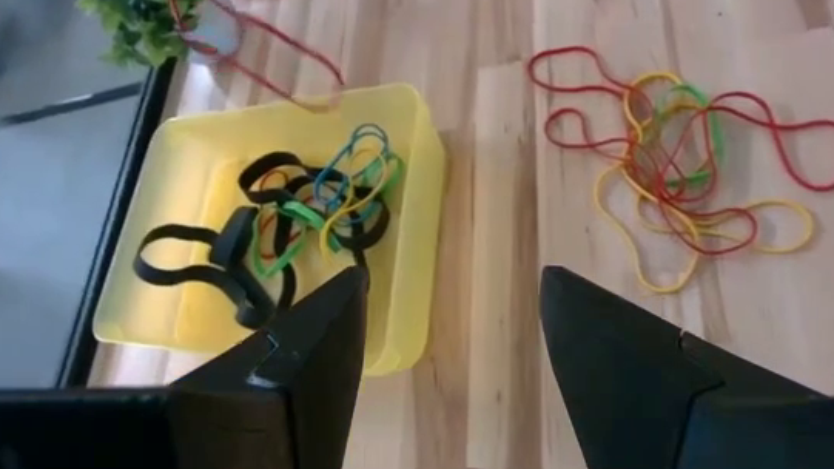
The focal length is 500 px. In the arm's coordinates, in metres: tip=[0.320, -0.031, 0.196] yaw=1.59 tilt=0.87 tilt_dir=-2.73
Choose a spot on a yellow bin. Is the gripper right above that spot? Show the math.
Yellow bin: pixel (204, 145)
Going straight down, the gripper lands at: (591, 381)
Error right in the image: about -0.302 m
Error up in the image: about 0.215 m
Image right, in the arm's axes = (cos(yaw), sin(yaw)) = (cos(1.59), sin(1.59)) = (-0.019, 1.000)
Image up, in the arm's axes = (-sin(yaw), cos(yaw)) = (-1.000, -0.019)
Move = error right * image right + error up * image up = -0.302 * (-0.019, 1.000) + 0.215 * (-1.000, -0.019) = (-0.209, -0.306) m
Target = tip + move = (0.320, -0.031) + (-0.209, -0.306) = (0.111, -0.337) m
Length of the move = sqrt((-0.209)^2 + (-0.306)^2) = 0.371 m
Lined up (within 0.02 m)? 0.371 >= 0.02, so no
